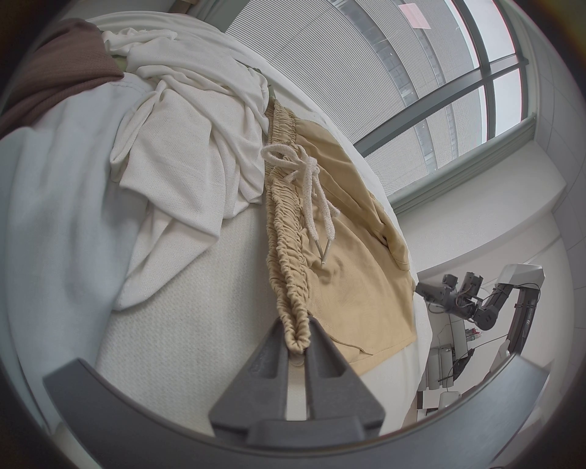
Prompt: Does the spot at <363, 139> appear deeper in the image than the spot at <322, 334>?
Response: yes

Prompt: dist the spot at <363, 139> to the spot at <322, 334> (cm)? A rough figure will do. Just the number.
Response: 156

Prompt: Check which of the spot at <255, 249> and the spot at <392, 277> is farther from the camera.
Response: spot at <392, 277>

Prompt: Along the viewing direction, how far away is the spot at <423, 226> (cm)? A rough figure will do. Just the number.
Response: 155

